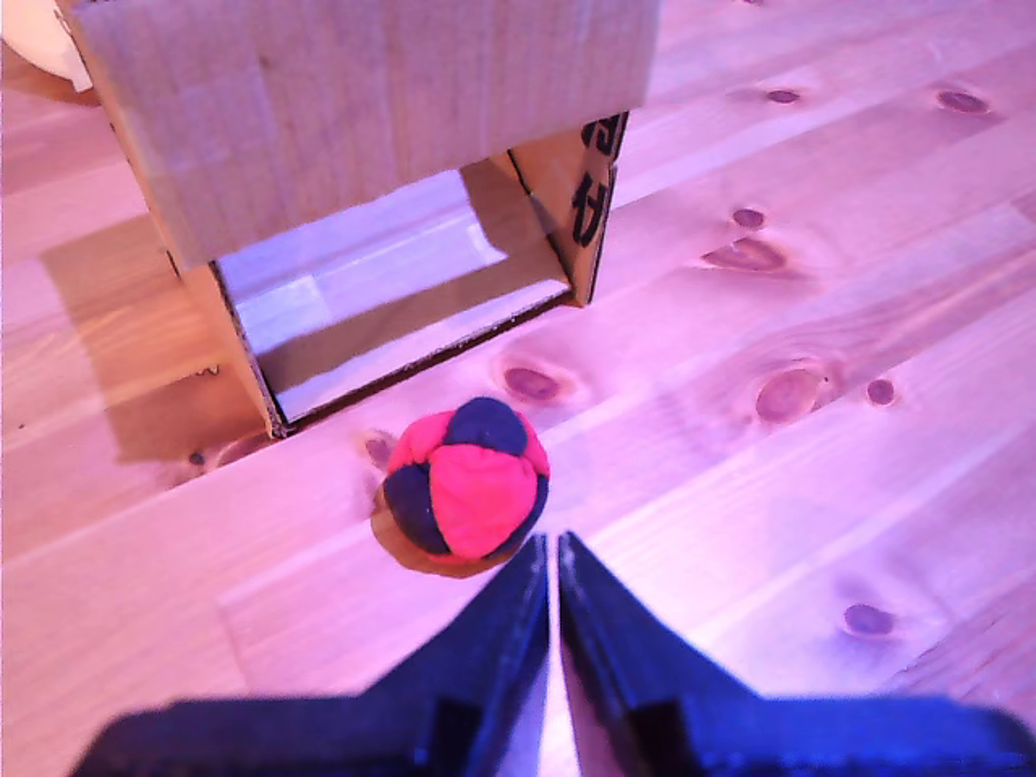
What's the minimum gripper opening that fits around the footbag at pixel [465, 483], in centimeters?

5.7 cm

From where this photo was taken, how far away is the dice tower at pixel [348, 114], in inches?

7.4 in

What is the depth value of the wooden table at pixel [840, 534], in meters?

0.276 m

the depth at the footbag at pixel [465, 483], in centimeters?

23.4 cm

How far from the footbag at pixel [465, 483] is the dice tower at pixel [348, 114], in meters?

0.114 m

